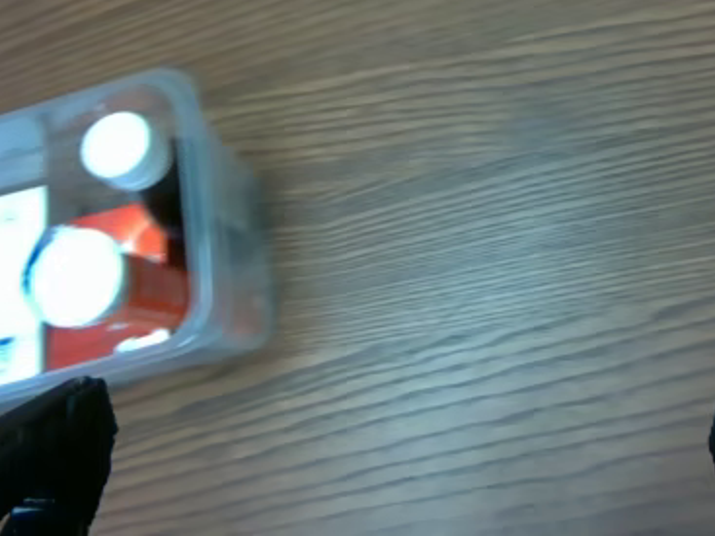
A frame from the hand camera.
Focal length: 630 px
Could you tell me how far to the left or right the white cap at pixel x=125, y=153 is from the fingers? Answer in a sentence.

It comes to 0.119 meters to the left.

Advance the TCP 0.4 meters along its approach direction: would it remain short of the white cap at pixel x=125, y=153?

nope

